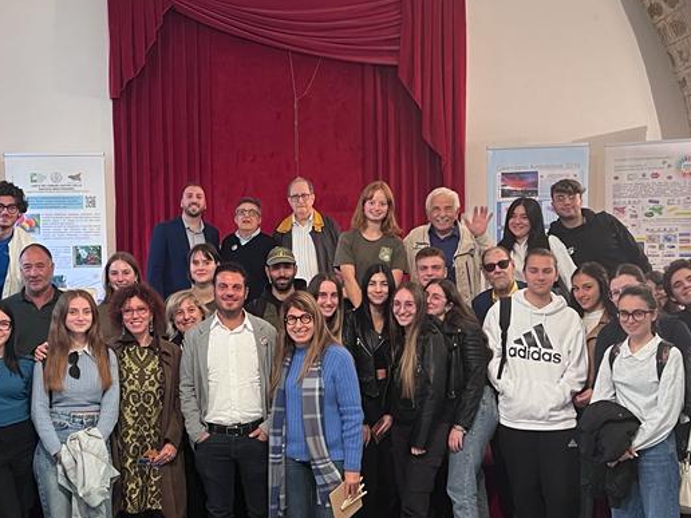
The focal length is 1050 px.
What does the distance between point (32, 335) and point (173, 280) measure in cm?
163

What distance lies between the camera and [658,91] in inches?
339

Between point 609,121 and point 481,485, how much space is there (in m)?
4.33

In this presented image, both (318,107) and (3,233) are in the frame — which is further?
(318,107)

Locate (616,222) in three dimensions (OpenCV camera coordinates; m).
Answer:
(1.65, -0.22, 6.55)

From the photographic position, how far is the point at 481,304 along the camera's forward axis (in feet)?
17.7

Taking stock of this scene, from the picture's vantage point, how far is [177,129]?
8.36 m

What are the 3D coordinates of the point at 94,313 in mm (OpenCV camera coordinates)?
(-1135, 248, 4693)

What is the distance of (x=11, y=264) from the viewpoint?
18.2 ft

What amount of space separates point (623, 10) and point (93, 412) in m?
5.80

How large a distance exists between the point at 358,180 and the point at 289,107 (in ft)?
2.61

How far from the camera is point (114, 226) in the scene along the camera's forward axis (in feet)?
27.1

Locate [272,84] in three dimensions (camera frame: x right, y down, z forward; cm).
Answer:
(-59, -139, 844)

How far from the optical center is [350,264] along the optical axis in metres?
5.72

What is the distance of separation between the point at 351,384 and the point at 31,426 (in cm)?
145

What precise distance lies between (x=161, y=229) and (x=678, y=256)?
402cm

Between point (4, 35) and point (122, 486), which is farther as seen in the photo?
point (4, 35)

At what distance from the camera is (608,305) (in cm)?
505

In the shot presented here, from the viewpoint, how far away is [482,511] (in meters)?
5.13

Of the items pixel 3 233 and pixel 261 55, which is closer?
pixel 3 233

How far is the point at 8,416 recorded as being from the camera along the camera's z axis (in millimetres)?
4544
